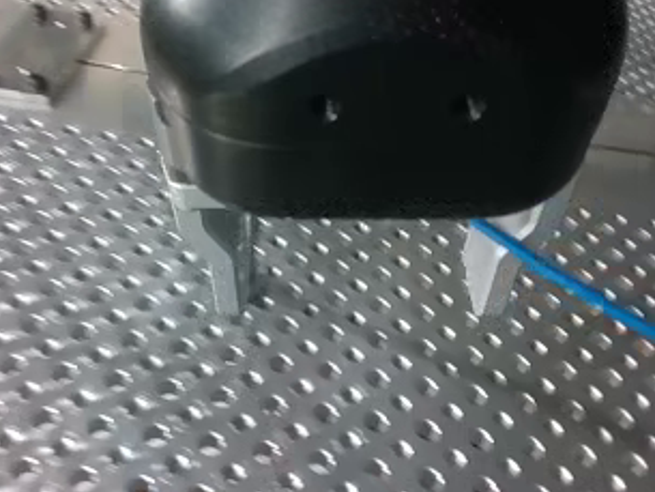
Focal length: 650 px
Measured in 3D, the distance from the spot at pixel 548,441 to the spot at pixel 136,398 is sixteen centimetres.
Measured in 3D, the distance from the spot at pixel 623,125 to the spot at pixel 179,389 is thirty-four centimetres.
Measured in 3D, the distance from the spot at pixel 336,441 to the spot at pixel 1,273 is sixteen centimetres.
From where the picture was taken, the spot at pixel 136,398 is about twenty-four centimetres away.
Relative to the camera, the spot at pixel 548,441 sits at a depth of twenty-five centimetres.
